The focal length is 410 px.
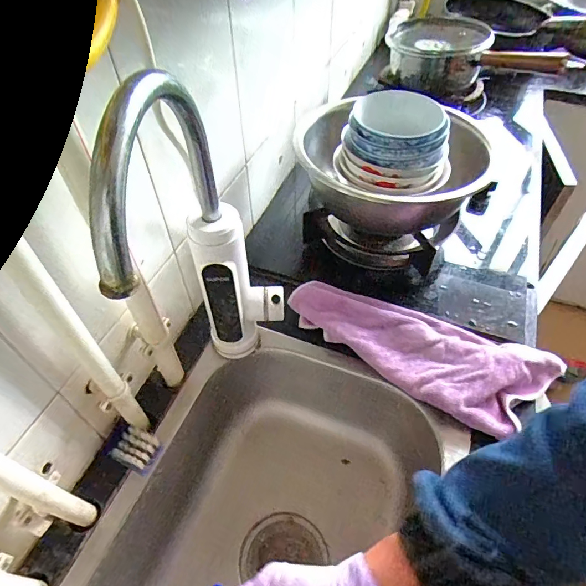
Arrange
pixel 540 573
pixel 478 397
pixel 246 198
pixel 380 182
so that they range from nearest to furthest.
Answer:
pixel 540 573 → pixel 478 397 → pixel 380 182 → pixel 246 198

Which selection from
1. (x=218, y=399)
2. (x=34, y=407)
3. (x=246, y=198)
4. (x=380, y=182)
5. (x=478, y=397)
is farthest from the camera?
(x=246, y=198)

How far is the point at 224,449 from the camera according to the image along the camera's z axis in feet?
2.012

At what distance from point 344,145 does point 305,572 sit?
19.16 inches

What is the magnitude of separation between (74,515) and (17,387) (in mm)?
146

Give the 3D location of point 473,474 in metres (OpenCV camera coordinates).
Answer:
(0.129, 0.129, 0.294)

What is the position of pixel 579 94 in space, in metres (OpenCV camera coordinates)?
(0.752, -0.520, 1.082)

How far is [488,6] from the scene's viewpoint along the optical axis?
4.122ft

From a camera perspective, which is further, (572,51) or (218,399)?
(572,51)

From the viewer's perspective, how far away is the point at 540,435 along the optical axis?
28.2cm

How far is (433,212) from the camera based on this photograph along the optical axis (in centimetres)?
52.7

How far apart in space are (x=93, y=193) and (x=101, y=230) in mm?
19

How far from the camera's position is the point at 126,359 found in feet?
1.509

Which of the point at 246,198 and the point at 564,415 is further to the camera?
the point at 246,198

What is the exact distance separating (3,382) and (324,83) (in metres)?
0.852

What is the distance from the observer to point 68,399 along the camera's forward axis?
406mm

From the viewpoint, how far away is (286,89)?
924mm

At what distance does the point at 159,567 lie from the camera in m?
0.529

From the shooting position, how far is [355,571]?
0.302m

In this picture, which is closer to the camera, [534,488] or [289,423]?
[534,488]

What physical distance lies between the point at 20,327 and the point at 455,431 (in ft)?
1.492

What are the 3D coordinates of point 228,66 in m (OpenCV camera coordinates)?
(-0.082, -0.287, 0.520)

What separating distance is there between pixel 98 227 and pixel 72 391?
261 mm
